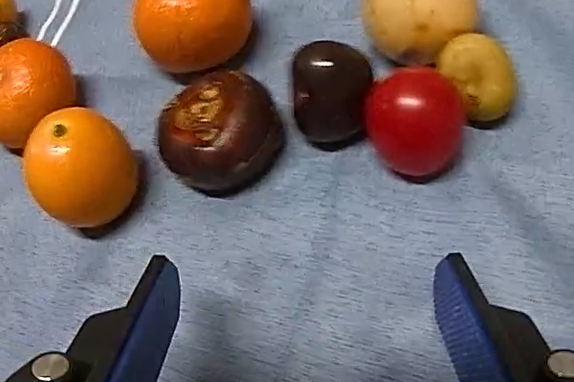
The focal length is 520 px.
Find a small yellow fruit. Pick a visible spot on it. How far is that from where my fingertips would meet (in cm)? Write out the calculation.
Where the fingertips would meet: pixel (313, 276), depth ≈ 12.9 cm
Small yellow fruit: pixel (478, 76), depth ≈ 15.1 cm
Forward = object depth − fingertip depth = 15.1 − 12.9 = 2.2 cm
Right of the fingertips ≈ 5.0 cm
Down from the fingertips ≈ -5.4 cm
Total distance = √(forward² + right² + down²) = √(2.2² + 5.0² + (-5.4)²) = 7.7 cm
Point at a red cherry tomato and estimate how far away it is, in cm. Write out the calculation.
Position in the image: (415, 120)
Opposite edges: (388, 74), (446, 171)
Apparent size = √((446 − 388)² + (171 − 74)²) = 113 px
Actual size ≈ 3.3 cm
Distance from the camera = focal length × actual size / apparent size = 520 × 3.3 / 113 = 15.2 cm
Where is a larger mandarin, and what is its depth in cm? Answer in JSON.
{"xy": [193, 16], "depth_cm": 17.3}
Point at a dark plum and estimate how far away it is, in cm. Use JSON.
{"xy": [330, 91], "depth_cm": 15.5}
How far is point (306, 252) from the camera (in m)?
0.145
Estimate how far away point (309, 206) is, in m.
0.154
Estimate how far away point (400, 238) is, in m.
0.143
